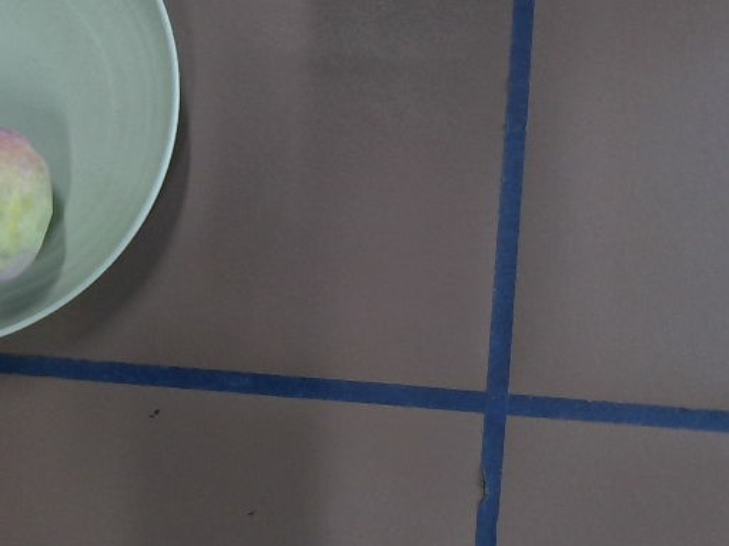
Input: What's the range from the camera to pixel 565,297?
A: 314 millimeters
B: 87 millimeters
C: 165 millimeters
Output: A: 314 millimeters
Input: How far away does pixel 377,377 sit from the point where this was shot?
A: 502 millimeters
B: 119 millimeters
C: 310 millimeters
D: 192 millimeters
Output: C: 310 millimeters
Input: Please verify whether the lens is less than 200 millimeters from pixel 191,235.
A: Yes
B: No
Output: B: No
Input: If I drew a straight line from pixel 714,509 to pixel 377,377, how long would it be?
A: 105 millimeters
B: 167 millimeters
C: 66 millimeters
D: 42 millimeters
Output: B: 167 millimeters
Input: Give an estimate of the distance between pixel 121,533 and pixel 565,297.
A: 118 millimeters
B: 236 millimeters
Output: B: 236 millimeters
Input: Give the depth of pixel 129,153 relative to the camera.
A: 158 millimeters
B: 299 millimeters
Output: B: 299 millimeters
